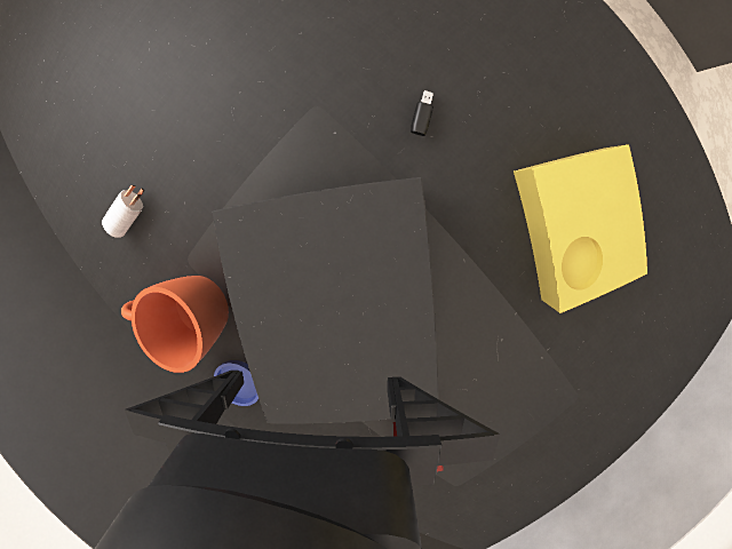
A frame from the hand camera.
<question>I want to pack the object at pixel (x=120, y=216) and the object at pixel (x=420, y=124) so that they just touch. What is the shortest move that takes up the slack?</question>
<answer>about 27cm</answer>
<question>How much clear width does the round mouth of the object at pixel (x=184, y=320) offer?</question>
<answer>about 7cm</answer>
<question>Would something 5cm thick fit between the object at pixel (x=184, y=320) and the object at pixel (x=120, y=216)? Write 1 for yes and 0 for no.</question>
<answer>1</answer>
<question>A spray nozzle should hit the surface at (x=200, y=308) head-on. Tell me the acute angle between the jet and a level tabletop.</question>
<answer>about 3 deg</answer>
